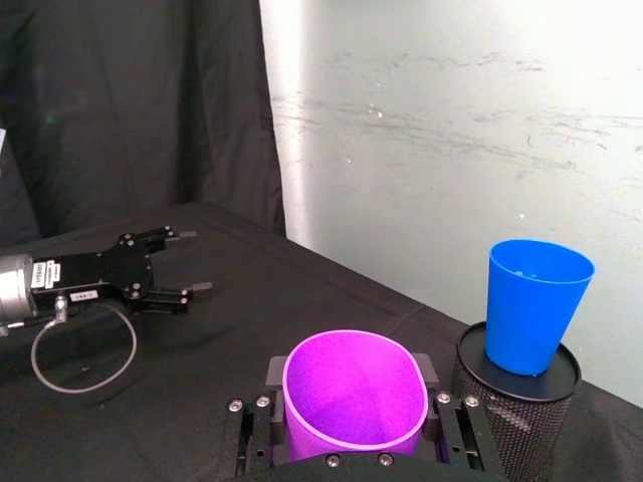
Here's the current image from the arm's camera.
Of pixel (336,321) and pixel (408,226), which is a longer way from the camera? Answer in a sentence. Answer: Pixel (408,226) lies farther out.
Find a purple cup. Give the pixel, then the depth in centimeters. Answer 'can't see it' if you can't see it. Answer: (351,396), 16.5 cm
